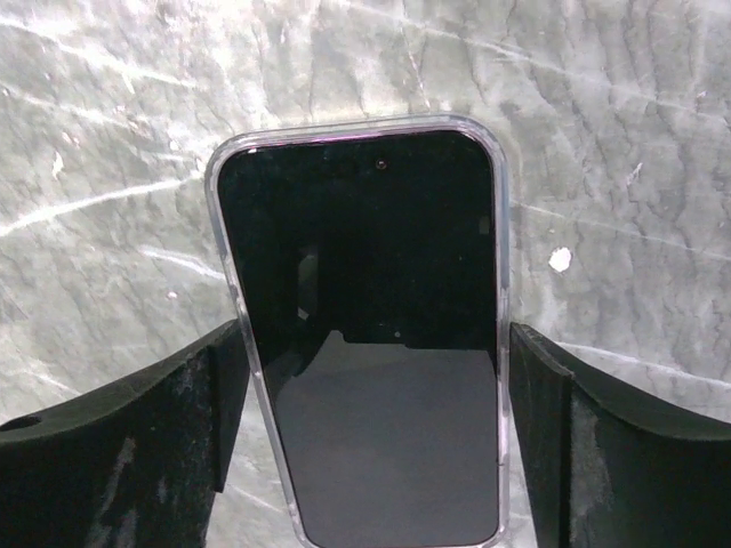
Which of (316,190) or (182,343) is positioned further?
(182,343)

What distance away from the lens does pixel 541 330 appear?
0.15 metres

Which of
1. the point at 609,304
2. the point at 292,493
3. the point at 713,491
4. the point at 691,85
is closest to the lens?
the point at 713,491

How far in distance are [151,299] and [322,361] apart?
0.06m

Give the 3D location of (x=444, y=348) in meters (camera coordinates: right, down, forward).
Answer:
(0.024, 0.022, 0.147)

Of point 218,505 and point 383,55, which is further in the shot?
point 218,505

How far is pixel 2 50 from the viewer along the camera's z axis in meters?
0.13

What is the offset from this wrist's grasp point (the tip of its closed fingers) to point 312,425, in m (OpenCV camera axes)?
(-0.022, 0.031, 0.012)

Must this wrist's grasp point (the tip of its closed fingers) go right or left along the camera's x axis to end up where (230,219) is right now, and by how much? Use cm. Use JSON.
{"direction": "left", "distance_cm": 4.1}

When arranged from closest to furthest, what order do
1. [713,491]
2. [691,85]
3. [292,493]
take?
[713,491] → [691,85] → [292,493]

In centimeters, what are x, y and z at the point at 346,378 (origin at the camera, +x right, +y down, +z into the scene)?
(-0.6, 3.2, 15.3)

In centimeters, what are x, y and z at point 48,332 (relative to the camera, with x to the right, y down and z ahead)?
(-9.9, 1.8, 16.1)

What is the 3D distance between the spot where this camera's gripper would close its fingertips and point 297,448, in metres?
0.05

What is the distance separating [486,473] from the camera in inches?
6.49

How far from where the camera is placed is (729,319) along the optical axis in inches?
5.64

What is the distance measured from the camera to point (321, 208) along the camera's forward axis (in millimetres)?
134

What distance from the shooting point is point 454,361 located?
149 mm

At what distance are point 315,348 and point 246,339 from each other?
0.067 ft

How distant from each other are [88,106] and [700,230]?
0.17m

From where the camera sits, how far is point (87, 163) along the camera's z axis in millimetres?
138

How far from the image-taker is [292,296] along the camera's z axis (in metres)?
0.14

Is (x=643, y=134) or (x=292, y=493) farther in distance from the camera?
(x=292, y=493)

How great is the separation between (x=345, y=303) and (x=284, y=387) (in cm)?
3.5

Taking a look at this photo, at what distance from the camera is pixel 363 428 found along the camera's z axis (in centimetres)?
16.0

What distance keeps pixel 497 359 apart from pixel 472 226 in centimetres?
4.3

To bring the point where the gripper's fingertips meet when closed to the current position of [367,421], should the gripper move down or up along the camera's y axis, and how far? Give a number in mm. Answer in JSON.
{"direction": "down", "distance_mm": 29}

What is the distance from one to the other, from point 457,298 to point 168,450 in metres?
0.08
